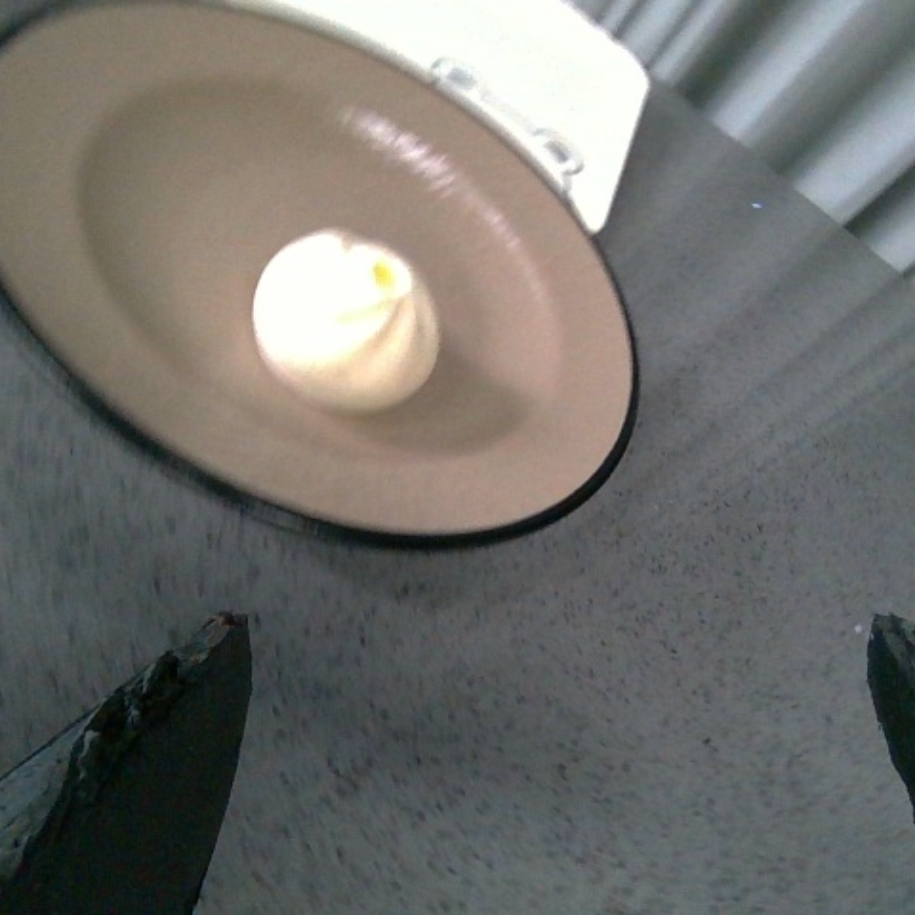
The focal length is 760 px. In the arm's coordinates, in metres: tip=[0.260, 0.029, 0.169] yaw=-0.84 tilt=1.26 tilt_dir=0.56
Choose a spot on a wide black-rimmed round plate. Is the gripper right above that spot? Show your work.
Wide black-rimmed round plate: pixel (142, 147)
Where the gripper would land: (270, 844)
Offset right in the picture ≈ -0.091 m
Offset up in the picture ≈ 0.183 m
Picture right, in the arm's axes = (cos(yaw), sin(yaw)) = (cos(-0.84), sin(-0.84)) = (0.667, -0.745)
Picture up, in the arm's axes = (-sin(yaw), cos(yaw)) = (0.745, 0.667)
Move = offset right × picture right + offset up × picture up = -0.091 × (0.667, -0.745) + 0.183 × (0.745, 0.667) = (0.076, 0.190) m
New position = tip + move = (0.260, 0.029) + (0.076, 0.190) = (0.336, 0.219) m
Length of the move = √(0.076² + 0.190²) = 0.205 m
Lined up (within 0.02 m)? 0.205 ≥ 0.02, so no
